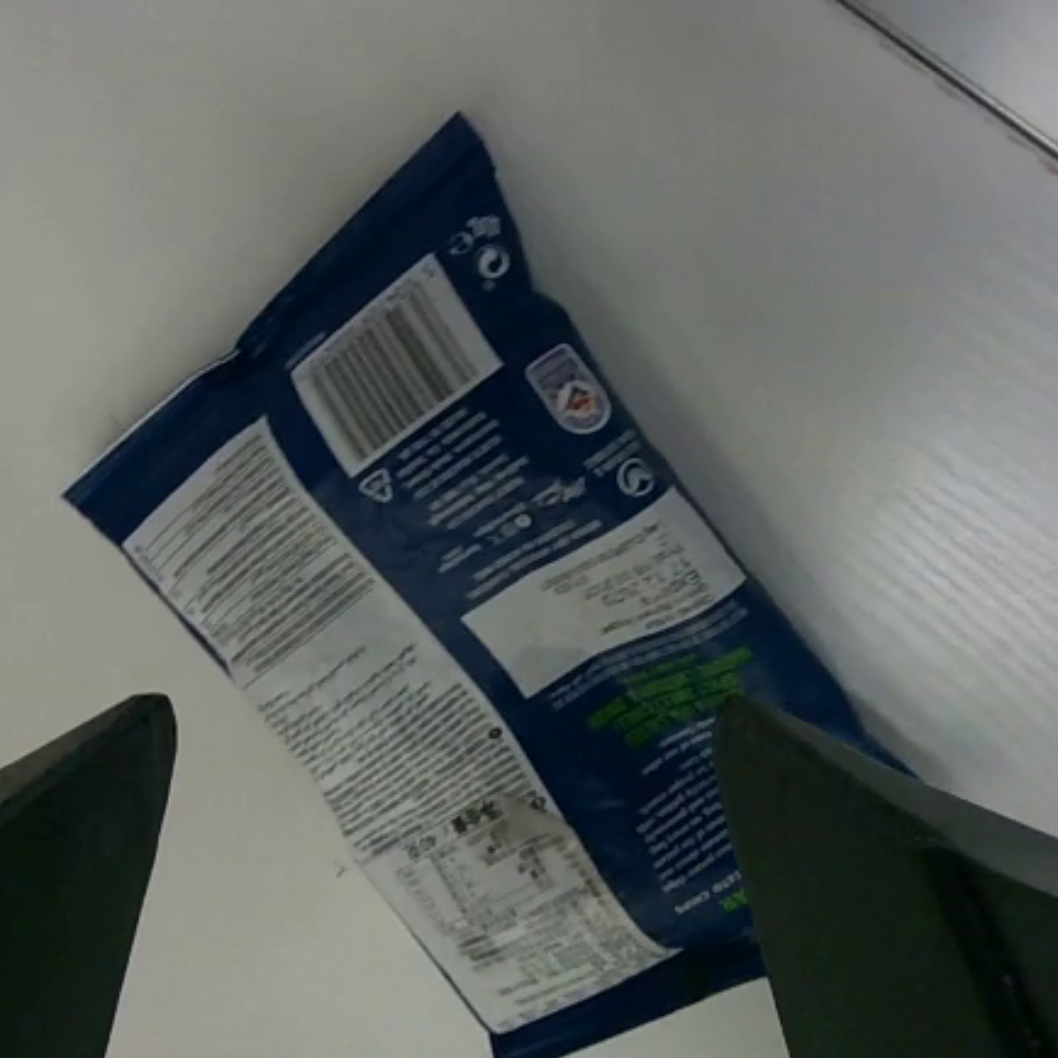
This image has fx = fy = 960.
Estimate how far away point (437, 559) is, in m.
0.213
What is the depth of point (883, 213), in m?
0.189
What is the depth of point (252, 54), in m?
0.213
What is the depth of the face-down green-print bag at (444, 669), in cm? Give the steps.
True span ≈ 11.2 cm
Edges: (311, 771), (682, 489)
Apparent span = √((682 - 311)² + (771 - 489)²) = 466 px
Depth = focal length · true span / apparent span = 960 · 11.2 / 466 = 23.1 cm
